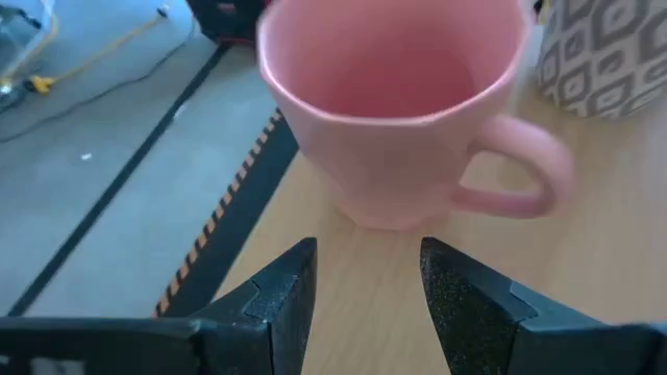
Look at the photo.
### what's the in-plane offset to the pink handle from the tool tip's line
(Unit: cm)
4.5 centimeters right and 3.5 centimeters up

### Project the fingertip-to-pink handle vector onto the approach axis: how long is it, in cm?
0.7 centimeters

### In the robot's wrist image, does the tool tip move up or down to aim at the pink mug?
up

